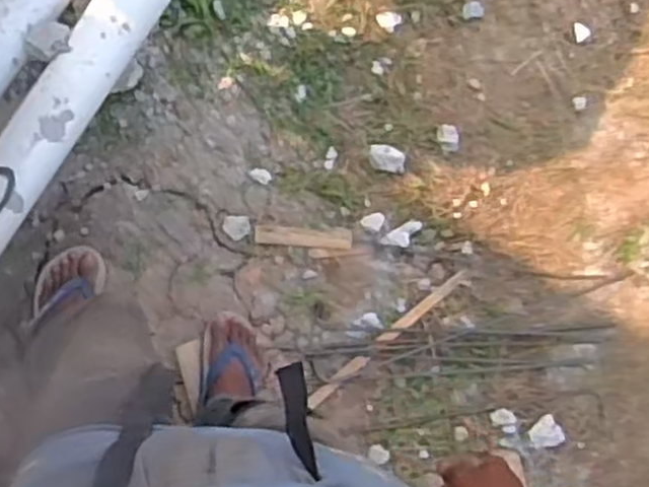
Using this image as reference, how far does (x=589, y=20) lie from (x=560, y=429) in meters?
0.748

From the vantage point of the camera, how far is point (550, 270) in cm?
150.7

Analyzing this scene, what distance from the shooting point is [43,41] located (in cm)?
109.5

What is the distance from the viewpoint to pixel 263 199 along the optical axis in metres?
1.398

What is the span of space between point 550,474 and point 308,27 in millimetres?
922

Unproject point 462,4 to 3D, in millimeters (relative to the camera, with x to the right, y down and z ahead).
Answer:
(247, -430, 1460)

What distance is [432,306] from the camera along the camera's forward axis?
147.3 centimetres

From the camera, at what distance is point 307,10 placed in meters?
1.420

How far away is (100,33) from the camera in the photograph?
1.082 m

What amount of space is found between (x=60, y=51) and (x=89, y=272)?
37.7cm

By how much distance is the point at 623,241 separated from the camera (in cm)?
150.9

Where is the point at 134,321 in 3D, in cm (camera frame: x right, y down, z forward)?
(-19.9, 8.0, 83.5)

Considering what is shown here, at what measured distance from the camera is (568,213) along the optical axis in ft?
4.917

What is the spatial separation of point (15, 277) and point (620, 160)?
3.554ft

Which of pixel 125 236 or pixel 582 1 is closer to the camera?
pixel 125 236

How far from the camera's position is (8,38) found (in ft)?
3.514

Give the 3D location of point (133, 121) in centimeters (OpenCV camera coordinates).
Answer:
(-32.4, -20.7, 134.6)

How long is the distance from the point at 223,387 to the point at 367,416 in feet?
0.890

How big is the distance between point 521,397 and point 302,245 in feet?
1.620

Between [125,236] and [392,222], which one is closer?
[125,236]
